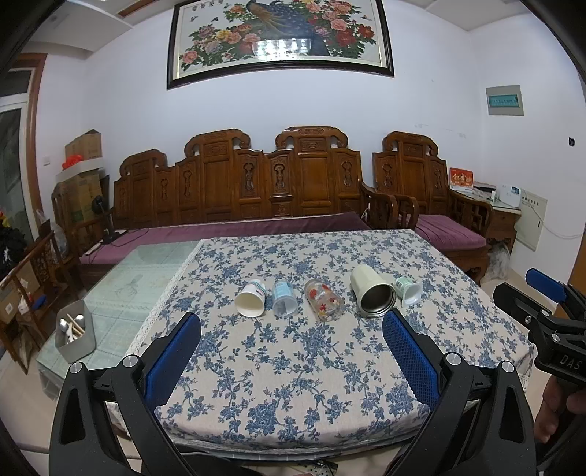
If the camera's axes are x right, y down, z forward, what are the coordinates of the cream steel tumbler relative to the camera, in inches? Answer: (7.3, 4.2, 19.5)
